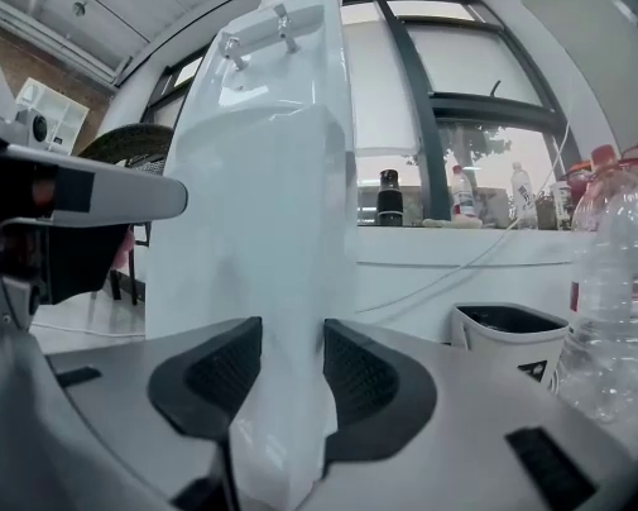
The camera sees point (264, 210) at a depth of 14.8 centimeters.
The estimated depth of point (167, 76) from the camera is 133.0 centimeters.
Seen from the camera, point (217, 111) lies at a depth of 24.2 centimeters.
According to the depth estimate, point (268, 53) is 22.9 centimeters from the camera.
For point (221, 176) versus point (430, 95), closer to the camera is point (221, 176).
